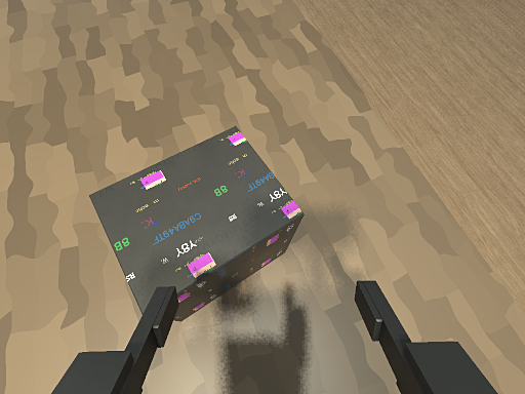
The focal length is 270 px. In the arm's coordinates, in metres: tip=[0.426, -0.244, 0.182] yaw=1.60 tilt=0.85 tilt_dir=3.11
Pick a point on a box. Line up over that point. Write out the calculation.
Box: at (198, 222)
Going straight down, the gripper lands at: (255, 313)
Error right in the picture: about -0.039 m
Error up in the picture: about 0.048 m
Picture right, in the arm's axes = (cos(yaw), sin(yaw)) = (cos(1.60), sin(1.60)) = (-0.029, 1.000)
Picture up, in the arm's axes = (-sin(yaw), cos(yaw)) = (-1.000, -0.029)
Move = error right * picture right + error up * picture up = -0.039 * (-0.029, 1.000) + 0.048 * (-1.000, -0.029) = (-0.047, -0.040) m
Goal = tip + move = (0.426, -0.244) + (-0.047, -0.040) = (0.379, -0.284) m
Distance to move = sqrt((-0.047)^2 + (-0.040)^2) = 0.062 m
Lined up to begin with (within 0.02 m)? 0.062 >= 0.02, so no
